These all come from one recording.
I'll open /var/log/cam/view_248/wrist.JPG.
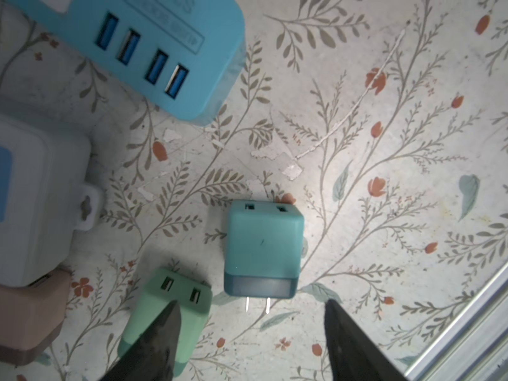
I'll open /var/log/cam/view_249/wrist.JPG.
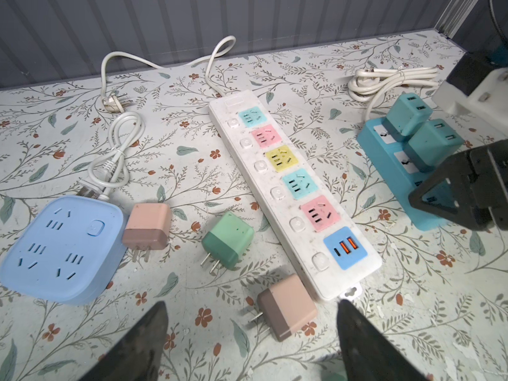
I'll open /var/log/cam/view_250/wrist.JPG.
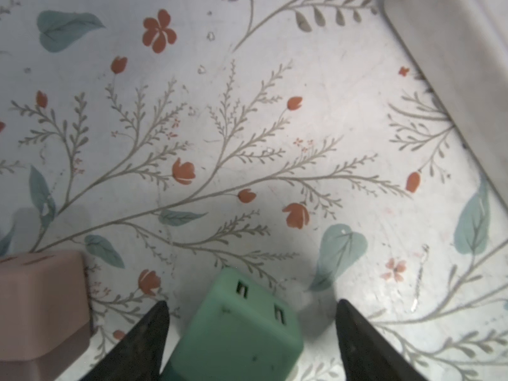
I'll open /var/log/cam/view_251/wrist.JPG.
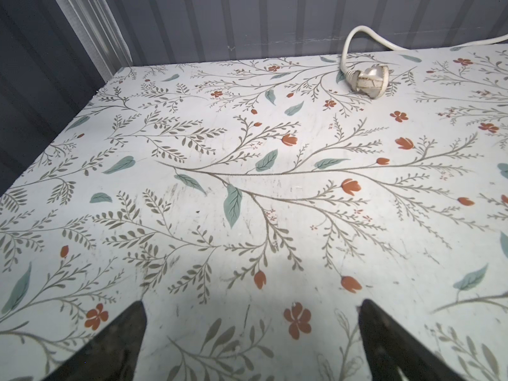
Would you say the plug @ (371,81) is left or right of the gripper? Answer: Right.
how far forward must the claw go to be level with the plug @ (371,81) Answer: 18.5 cm.
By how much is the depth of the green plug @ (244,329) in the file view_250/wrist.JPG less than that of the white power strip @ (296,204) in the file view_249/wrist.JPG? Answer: 17.3 cm.
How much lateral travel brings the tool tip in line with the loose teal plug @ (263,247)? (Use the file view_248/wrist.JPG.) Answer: 0.7 cm to the right.
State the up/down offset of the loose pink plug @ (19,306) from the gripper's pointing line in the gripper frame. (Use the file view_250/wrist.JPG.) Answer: 1.5 cm up.
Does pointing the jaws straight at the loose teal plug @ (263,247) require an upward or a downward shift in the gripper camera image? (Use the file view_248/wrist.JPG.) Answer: Up.
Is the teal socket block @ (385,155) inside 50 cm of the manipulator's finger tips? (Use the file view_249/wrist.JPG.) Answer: Yep.
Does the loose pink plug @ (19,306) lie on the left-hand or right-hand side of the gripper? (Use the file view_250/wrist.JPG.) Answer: Left.
